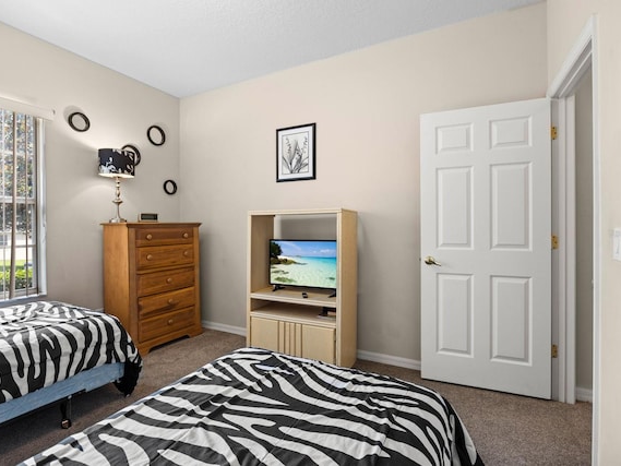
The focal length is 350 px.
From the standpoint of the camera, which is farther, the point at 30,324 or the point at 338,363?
the point at 338,363

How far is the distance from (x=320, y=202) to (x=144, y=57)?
2.09 metres

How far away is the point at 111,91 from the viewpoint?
3.42m

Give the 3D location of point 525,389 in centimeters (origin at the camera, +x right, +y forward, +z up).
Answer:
(145, 240, -105)

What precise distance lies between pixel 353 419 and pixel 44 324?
1.97 m

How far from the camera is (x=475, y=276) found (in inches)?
99.6

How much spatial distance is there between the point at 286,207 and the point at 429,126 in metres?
1.50

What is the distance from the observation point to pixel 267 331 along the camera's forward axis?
2.98m

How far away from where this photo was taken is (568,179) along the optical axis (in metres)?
2.33

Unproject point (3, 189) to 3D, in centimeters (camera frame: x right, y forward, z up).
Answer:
(-238, 265, 34)

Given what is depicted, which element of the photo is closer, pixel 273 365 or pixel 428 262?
pixel 273 365

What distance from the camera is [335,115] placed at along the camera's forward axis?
3203 millimetres

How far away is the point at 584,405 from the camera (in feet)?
7.57

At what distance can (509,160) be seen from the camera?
7.95ft

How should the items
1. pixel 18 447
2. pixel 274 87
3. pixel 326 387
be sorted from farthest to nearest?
pixel 274 87 → pixel 18 447 → pixel 326 387

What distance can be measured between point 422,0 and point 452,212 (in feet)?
4.89

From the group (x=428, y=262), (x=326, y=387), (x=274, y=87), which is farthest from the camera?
(x=274, y=87)

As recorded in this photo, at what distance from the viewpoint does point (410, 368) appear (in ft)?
9.53

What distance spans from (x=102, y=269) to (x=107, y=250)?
0.81 ft

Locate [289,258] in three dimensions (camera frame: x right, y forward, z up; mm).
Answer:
(-188, 3123, -224)

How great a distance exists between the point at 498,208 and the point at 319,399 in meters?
1.90

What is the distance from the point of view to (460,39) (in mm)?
2733

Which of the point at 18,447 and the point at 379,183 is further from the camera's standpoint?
the point at 379,183
